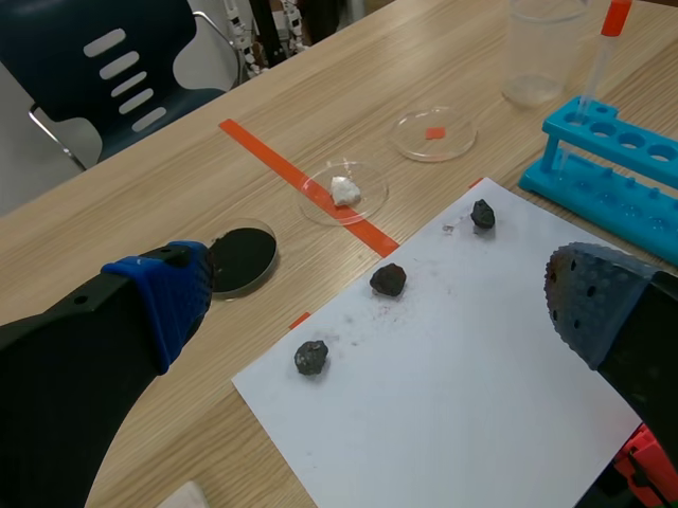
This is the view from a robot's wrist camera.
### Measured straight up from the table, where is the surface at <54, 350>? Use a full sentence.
The surface at <54, 350> is 24cm above the table.

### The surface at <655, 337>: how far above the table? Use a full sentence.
The surface at <655, 337> is 21cm above the table.

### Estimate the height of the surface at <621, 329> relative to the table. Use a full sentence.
Relative to the table, the height of the surface at <621, 329> is 21cm.

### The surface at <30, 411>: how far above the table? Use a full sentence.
Measured up from the table, the surface at <30, 411> is at 24cm.

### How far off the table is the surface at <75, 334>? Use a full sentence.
Relative to the table, the height of the surface at <75, 334> is 24cm.

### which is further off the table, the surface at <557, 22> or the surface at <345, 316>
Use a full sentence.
The one that's higher is the surface at <557, 22>.

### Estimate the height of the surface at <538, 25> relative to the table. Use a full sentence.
Relative to the table, the height of the surface at <538, 25> is 8cm.

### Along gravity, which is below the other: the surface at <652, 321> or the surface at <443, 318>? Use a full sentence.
Of the surface at <652, 321> and the surface at <443, 318>, the surface at <443, 318> is lower.

